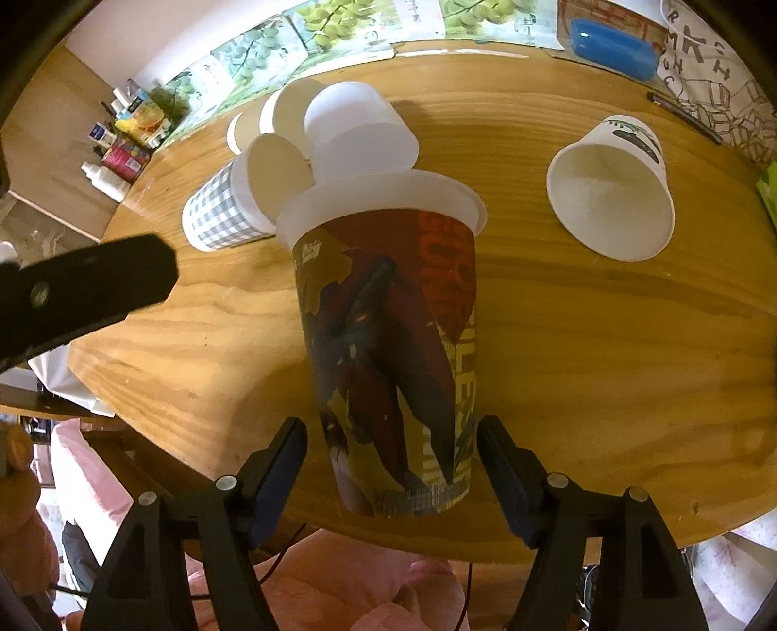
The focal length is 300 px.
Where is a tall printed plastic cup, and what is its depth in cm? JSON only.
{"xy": [381, 248], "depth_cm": 8.6}
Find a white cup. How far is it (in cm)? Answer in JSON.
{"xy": [608, 191], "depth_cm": 10.7}
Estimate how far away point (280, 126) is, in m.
0.159
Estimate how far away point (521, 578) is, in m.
0.694
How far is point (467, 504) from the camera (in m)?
0.134
